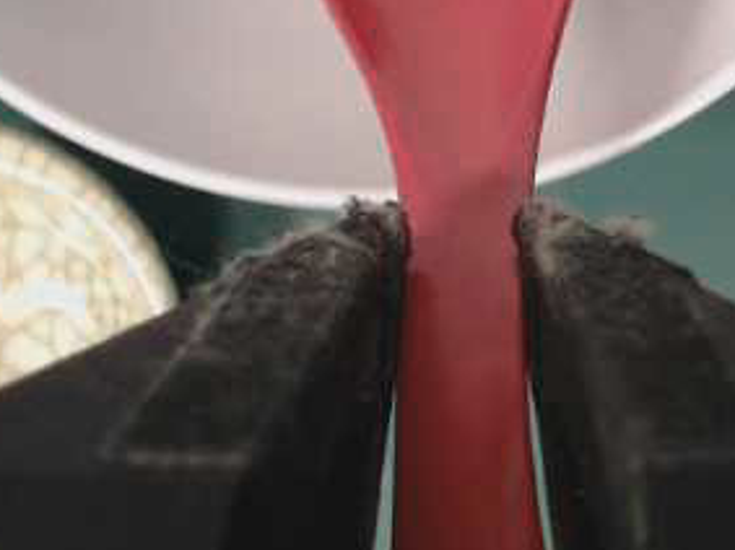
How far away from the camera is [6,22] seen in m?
0.220

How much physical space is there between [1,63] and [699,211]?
0.400 feet

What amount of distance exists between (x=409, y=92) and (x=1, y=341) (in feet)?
0.497

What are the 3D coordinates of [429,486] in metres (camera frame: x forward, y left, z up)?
(0.153, -0.006, -0.019)

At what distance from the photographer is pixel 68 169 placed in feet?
0.882

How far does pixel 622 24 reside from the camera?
0.216 m

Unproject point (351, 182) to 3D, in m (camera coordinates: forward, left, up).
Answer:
(0.215, 0.002, 0.012)

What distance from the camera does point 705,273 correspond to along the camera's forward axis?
0.286 meters

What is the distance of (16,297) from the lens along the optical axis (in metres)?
0.298

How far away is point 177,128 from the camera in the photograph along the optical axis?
0.717 feet

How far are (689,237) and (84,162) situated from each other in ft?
0.341

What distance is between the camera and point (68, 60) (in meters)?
0.220

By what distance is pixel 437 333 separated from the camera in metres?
0.158

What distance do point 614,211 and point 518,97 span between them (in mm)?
118

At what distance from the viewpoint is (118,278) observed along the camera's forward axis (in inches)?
11.08

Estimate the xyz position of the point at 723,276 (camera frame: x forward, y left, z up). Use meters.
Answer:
(0.285, -0.061, 0.000)
